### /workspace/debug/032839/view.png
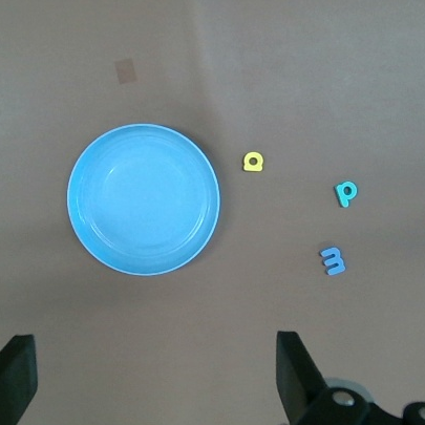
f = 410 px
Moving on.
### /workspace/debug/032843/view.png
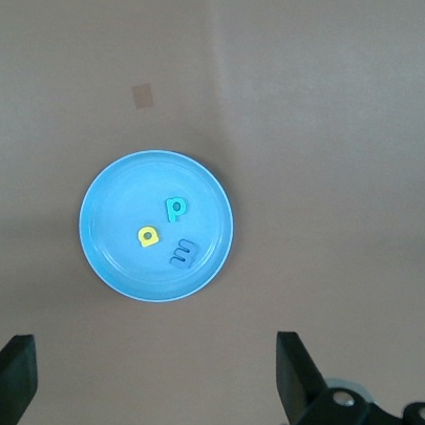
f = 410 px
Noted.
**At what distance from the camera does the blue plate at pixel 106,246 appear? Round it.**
54 cm

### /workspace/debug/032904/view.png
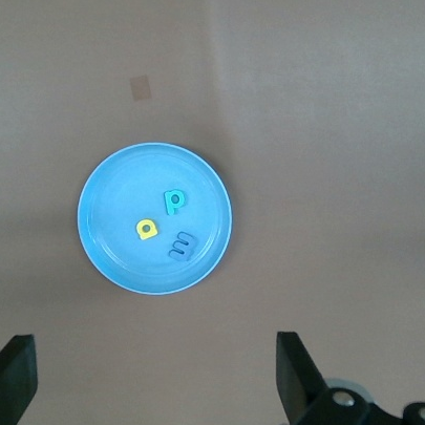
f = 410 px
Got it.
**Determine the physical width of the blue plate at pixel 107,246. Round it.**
20 cm

